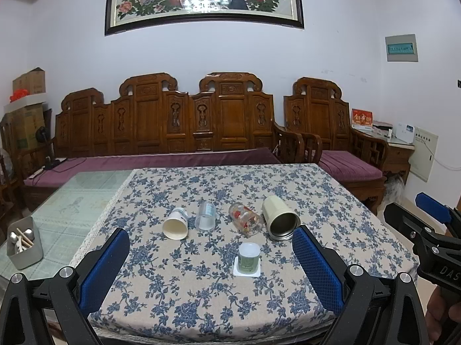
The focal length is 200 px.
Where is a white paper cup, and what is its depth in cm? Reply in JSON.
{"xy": [175, 223], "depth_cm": 52.8}
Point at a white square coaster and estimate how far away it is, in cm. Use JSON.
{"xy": [237, 273], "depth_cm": 42.3}
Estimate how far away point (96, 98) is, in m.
1.59
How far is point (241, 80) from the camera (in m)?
1.55
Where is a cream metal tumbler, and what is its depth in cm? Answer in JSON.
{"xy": [280, 223], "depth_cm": 53.1}
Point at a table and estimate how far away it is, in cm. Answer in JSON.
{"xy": [199, 297], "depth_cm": 36.3}
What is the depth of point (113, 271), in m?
0.09
